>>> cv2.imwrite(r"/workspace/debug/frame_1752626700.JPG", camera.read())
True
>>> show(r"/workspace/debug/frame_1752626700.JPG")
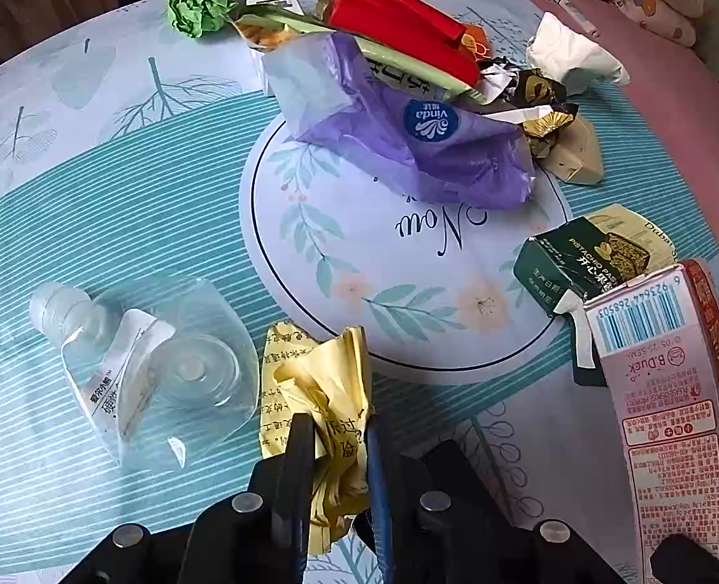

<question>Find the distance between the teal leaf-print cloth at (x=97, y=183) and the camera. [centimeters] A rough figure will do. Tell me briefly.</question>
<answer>It's roughly 17 cm from the lens.</answer>
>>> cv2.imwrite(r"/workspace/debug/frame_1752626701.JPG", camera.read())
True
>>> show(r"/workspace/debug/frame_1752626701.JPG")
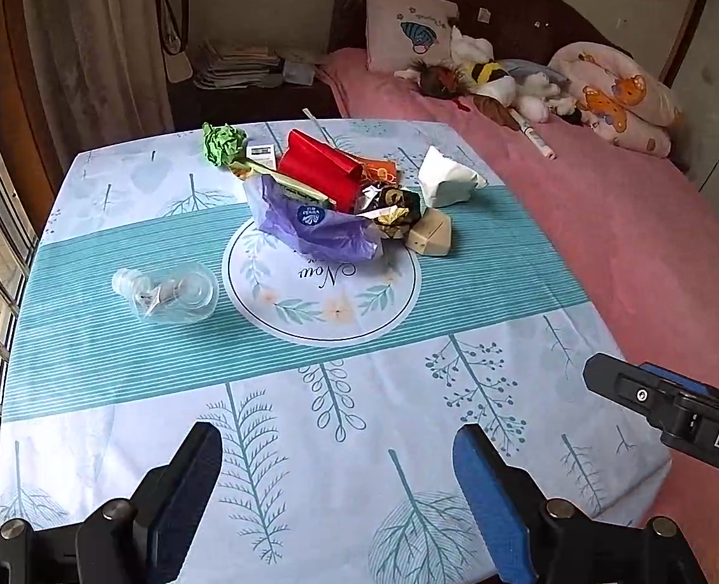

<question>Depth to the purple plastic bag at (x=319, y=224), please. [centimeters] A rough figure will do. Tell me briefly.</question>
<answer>It's roughly 37 cm from the lens.</answer>
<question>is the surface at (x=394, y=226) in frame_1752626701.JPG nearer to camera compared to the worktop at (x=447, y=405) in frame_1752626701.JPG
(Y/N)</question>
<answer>N</answer>
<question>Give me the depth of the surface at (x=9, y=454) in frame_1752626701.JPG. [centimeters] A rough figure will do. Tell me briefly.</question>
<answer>21 cm, roughly.</answer>
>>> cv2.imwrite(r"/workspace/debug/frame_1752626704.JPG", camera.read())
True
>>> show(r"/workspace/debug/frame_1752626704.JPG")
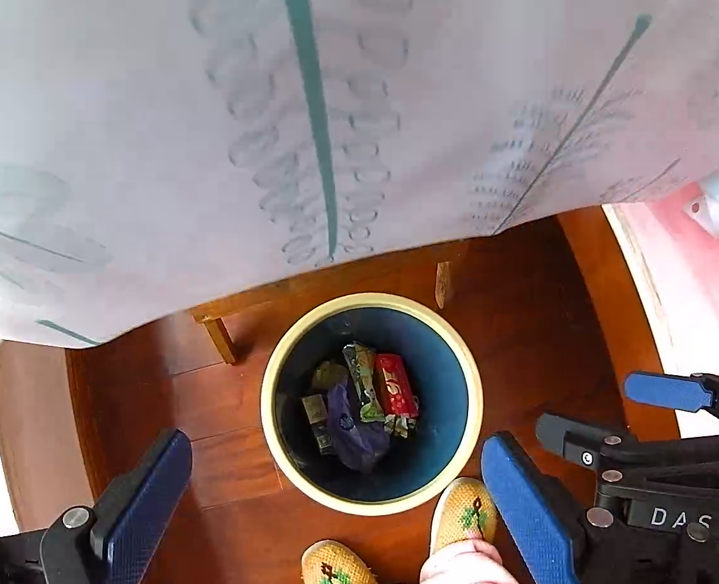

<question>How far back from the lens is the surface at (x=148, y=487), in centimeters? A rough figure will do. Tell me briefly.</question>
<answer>7 cm or so.</answer>
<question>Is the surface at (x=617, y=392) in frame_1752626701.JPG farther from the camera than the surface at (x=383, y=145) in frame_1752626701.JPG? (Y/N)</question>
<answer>N</answer>
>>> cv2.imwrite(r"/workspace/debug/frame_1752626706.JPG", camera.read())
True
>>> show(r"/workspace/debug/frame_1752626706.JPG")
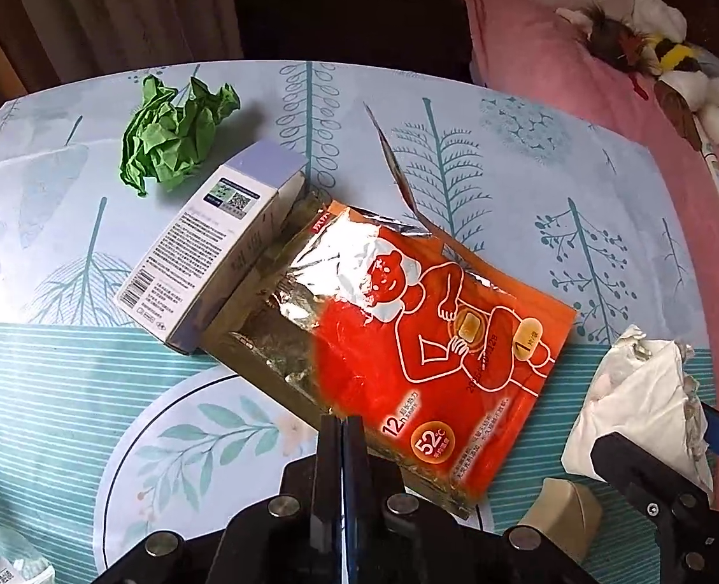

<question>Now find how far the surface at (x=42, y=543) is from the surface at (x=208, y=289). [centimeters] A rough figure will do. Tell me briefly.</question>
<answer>They're about 17 cm apart.</answer>
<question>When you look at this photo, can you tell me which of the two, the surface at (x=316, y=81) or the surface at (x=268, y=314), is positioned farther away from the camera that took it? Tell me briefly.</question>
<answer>It would be the surface at (x=316, y=81).</answer>
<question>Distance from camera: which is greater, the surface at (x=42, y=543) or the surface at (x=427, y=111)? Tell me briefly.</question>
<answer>The surface at (x=427, y=111) lies farther out.</answer>
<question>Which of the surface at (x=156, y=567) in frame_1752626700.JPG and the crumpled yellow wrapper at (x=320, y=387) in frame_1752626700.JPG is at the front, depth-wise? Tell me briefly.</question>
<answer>It looks like the surface at (x=156, y=567) in frame_1752626700.JPG is nearer.</answer>
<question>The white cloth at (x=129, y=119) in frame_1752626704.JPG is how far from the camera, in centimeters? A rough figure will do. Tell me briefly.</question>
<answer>Roughly 7 cm.</answer>
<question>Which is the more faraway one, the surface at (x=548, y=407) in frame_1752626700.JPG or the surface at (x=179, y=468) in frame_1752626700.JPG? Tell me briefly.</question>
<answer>I think the surface at (x=548, y=407) in frame_1752626700.JPG.</answer>
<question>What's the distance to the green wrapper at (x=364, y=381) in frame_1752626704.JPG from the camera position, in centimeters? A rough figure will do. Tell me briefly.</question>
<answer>Approximately 51 cm.</answer>
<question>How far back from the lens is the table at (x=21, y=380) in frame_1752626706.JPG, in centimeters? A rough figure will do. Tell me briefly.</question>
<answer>About 16 cm from the camera.</answer>
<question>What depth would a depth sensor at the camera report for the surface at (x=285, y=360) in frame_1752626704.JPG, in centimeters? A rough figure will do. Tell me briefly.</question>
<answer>41 cm, roughly.</answer>
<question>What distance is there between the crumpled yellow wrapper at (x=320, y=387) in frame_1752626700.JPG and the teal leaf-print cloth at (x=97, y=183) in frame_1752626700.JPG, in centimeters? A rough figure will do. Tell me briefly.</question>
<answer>17 cm</answer>
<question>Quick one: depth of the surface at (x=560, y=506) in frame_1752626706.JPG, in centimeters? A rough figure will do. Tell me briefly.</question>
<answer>Somewhere near 15 cm.</answer>
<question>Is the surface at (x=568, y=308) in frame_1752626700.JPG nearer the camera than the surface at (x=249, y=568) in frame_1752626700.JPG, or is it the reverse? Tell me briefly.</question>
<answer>The surface at (x=249, y=568) in frame_1752626700.JPG, it seems.</answer>
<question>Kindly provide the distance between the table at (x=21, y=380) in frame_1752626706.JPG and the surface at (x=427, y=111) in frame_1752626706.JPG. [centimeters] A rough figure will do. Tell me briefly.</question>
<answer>Best guess: 32 cm.</answer>
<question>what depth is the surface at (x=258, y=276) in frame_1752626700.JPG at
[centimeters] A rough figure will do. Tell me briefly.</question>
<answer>Depth: 17 cm.</answer>
